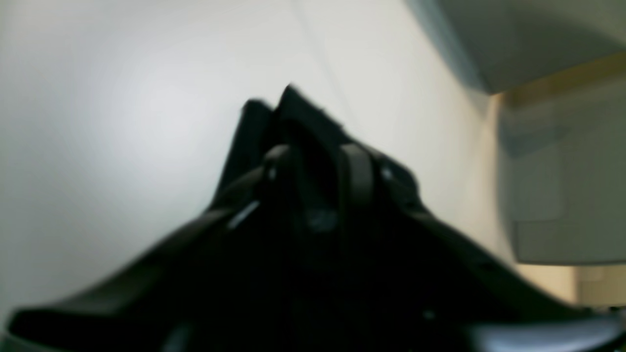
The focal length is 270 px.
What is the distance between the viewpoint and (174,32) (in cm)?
21.8

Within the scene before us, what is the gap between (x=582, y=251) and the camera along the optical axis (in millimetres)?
538

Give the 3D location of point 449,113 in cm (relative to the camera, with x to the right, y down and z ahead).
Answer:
(24.7, -12.3, 50.0)

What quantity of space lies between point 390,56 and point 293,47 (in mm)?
190

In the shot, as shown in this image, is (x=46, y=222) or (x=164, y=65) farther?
(x=164, y=65)

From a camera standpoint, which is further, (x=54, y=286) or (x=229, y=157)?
(x=229, y=157)

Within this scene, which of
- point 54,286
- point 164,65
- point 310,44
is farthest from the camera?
point 310,44

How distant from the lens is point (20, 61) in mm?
159

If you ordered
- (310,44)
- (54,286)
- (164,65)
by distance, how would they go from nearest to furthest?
1. (54,286)
2. (164,65)
3. (310,44)

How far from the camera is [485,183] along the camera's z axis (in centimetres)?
54.3

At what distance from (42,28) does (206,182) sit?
0.465 ft

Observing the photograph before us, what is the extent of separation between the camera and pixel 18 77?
0.514ft

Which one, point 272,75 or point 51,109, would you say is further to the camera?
point 272,75

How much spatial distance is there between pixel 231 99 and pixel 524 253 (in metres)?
0.712

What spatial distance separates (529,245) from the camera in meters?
0.606

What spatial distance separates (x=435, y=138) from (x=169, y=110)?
40.0 cm

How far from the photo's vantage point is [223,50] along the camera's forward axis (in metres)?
0.242

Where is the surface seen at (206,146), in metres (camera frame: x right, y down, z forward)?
(-0.090, -0.026, 0.215)

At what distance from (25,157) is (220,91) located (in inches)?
5.27

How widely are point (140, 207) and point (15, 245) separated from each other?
6.1cm

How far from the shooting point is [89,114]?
0.174 m

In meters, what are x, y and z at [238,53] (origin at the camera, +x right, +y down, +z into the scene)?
(-0.076, -0.118, 0.250)

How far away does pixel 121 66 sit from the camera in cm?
19.1
